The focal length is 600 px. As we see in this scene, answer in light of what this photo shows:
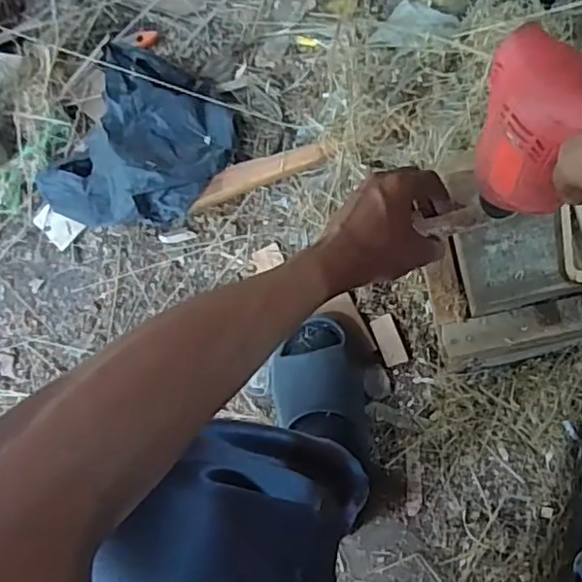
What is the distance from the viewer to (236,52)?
85.5 centimetres

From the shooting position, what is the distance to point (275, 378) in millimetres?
742

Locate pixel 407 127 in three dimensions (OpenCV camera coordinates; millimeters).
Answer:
(138, -185, 691)

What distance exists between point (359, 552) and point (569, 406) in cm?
31.0

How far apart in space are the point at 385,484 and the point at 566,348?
0.902 ft

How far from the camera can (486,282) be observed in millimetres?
493

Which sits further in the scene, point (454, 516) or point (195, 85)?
point (195, 85)

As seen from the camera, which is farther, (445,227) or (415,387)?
(415,387)

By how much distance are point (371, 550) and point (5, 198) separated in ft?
2.185

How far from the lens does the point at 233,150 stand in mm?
788

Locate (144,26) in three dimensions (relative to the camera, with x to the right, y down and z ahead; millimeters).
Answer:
(-191, -356, 895)

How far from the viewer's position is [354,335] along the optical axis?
73.5cm

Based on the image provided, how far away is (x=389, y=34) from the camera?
77.5 centimetres

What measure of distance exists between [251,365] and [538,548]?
502 mm

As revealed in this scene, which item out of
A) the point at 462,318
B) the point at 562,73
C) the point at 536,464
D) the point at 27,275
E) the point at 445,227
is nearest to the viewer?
the point at 562,73

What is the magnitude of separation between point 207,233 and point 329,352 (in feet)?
0.773

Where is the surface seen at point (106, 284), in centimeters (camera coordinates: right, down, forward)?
(-23.2, -0.4, 83.1)

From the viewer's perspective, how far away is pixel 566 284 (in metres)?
0.479

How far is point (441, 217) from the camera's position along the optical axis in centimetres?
49.4

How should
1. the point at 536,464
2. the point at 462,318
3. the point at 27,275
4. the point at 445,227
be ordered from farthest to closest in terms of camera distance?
the point at 27,275, the point at 536,464, the point at 462,318, the point at 445,227

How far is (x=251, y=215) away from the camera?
79.2 cm

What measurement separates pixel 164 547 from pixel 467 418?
0.483m

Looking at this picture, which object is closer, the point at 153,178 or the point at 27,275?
the point at 153,178
